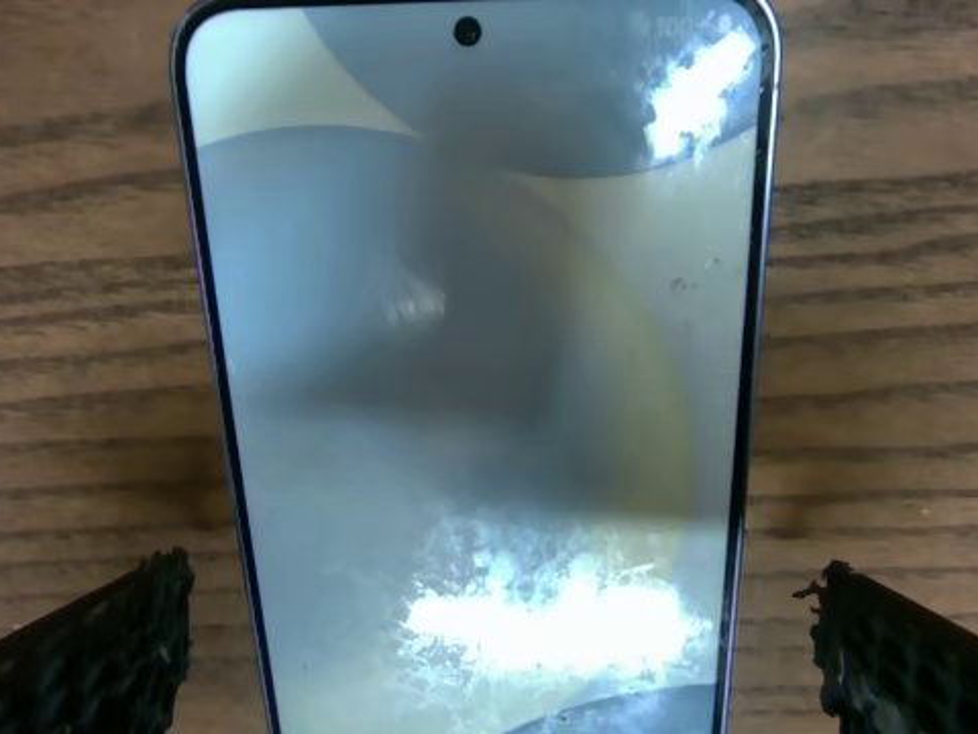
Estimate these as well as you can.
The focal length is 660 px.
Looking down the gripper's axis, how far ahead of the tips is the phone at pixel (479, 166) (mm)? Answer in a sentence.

The fingertips would come level with the phone at pixel (479, 166) after a forward move of 20 mm.

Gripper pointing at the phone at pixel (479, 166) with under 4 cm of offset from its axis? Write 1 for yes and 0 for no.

0

